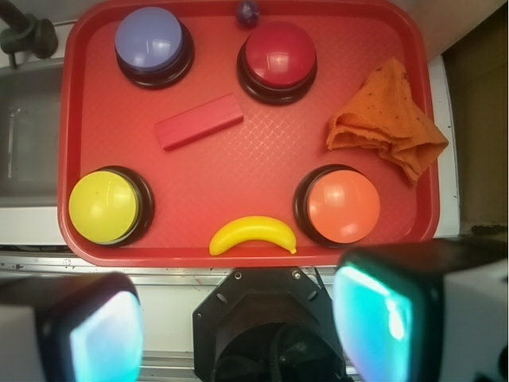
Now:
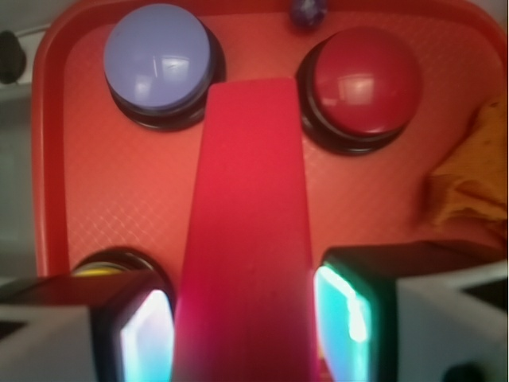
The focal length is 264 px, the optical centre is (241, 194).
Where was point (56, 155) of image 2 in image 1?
[78, 105]
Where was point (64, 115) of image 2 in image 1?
[84, 80]
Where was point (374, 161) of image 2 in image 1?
[294, 110]
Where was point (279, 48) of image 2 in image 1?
[230, 37]
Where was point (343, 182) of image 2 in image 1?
[271, 124]
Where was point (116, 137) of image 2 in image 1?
[120, 94]
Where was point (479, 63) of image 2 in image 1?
[375, 44]
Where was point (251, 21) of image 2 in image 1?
[212, 20]
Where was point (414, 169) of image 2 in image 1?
[322, 116]
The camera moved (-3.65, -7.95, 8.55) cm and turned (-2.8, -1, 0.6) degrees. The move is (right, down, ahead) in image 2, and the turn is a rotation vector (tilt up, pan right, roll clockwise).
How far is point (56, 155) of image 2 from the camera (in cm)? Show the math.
Same point in image 1: (78, 105)
Lens distortion: too large to triangulate
Estimated depth: about 18.6 cm
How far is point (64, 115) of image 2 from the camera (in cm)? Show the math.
Same point in image 1: (84, 80)
Lens distortion: too large to triangulate
Estimated depth: about 19.1 cm
